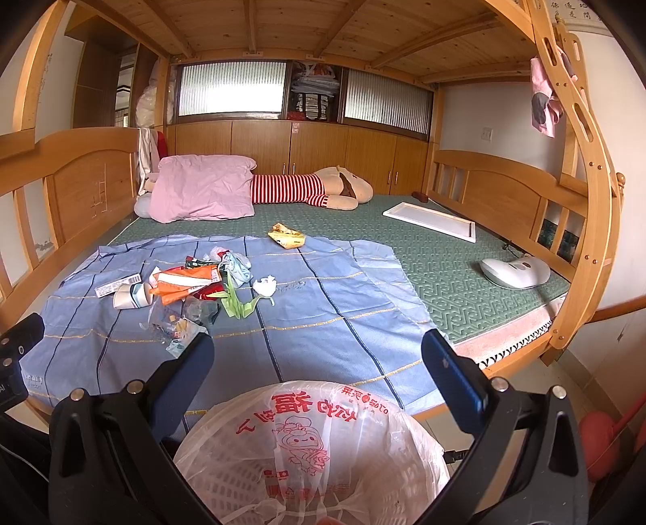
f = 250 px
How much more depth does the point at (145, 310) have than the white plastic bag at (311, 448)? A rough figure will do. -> Around 17 centimeters
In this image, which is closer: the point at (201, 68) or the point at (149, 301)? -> The point at (149, 301)
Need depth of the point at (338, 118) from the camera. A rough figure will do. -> Around 148 centimeters
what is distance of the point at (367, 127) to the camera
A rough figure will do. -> Around 154 centimeters
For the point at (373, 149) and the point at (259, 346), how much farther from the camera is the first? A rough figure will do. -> Around 118 centimeters
